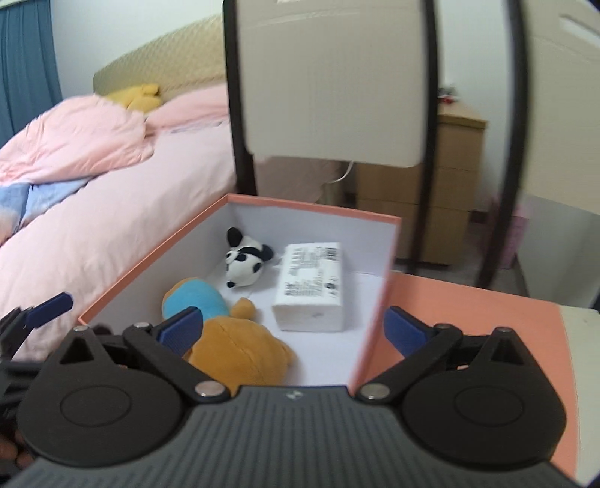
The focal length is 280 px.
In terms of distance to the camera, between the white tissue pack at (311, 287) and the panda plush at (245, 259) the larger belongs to the panda plush.
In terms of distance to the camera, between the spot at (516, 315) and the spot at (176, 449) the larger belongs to the spot at (516, 315).
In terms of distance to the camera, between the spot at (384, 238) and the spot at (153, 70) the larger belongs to the spot at (153, 70).
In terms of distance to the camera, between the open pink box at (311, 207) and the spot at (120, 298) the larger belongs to the open pink box at (311, 207).
